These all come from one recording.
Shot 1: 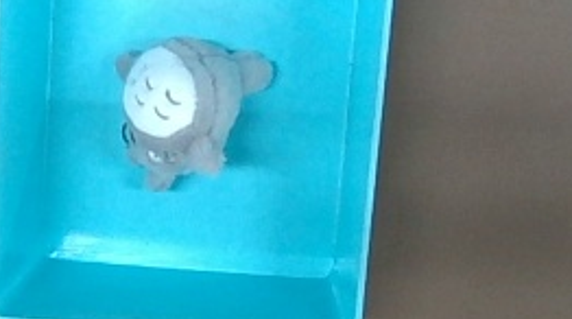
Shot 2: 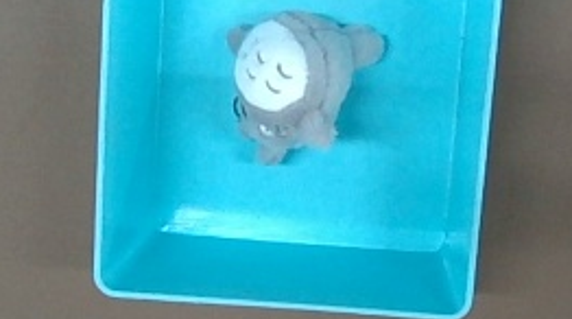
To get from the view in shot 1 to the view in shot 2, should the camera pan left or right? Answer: left
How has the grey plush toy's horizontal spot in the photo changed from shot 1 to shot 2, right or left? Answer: right
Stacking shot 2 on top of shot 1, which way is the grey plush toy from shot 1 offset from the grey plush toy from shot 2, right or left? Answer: left
